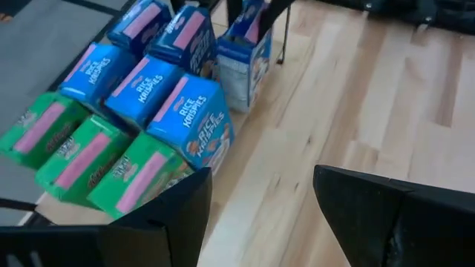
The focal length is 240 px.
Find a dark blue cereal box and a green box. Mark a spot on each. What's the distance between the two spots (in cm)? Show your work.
Dark blue cereal box: at (144, 21), depth ~ 28.3 cm
Green box: at (151, 167), depth ~ 19.8 cm
Offset in the image plane ~ 16.7 cm
Depth offset = 28.3 - 19.8 = 8.5 cm
Straight-line distance = sqrt(offset in the image plane**2 + depth offset**2) = sqrt(16.7**2 + 8.5**2) = 18.7 cm
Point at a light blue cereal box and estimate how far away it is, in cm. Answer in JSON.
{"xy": [190, 124], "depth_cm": 21.5}
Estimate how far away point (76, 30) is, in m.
1.807
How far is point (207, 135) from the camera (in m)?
0.247
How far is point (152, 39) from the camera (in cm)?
29.6
